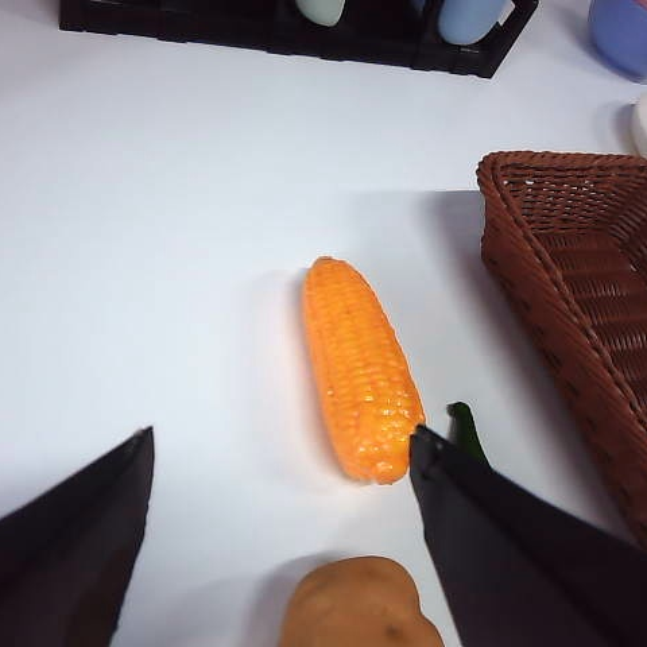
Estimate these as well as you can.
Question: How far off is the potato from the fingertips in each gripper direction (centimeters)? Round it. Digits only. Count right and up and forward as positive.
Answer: 3, -11, 7

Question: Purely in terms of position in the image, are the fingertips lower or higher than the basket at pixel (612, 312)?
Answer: lower

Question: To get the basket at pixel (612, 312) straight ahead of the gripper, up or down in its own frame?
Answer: down

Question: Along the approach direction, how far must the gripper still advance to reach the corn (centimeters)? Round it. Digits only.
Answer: 16

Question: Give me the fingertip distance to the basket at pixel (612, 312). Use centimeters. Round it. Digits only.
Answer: 38

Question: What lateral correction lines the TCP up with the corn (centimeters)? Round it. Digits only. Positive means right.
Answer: 4

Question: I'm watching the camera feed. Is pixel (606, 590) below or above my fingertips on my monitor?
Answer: below

